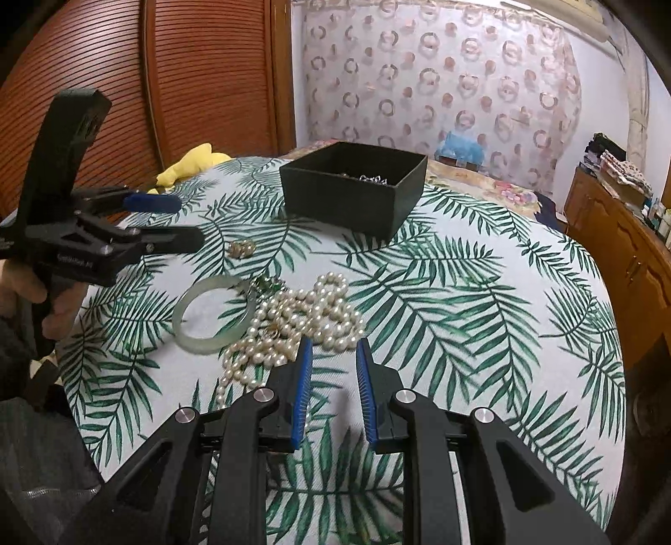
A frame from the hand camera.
<question>Distance from camera to point (474,284): does it exceed 40 cm? Write 1 for yes and 0 for no.</question>
<answer>0</answer>
<question>Is point (210,395) less than 30 cm away from where the picture was taken? Write 1 for yes and 0 for no.</question>
<answer>1</answer>
<question>Tell me the distance between point (438,217) and point (474,284). (in cm) A rough figure will do. Number only.</question>
<answer>11</answer>
<question>Need the farther of point (246,115) and point (365,239) from the camera.</question>
<answer>point (246,115)</answer>
<question>Which is the closer of the two, point (246,320) or point (488,265)?</question>
<answer>point (246,320)</answer>
<question>Please tell me the depth of point (438,217) as seen from the camera. (in cm) A rough figure will do. Number only.</question>
<answer>27</answer>
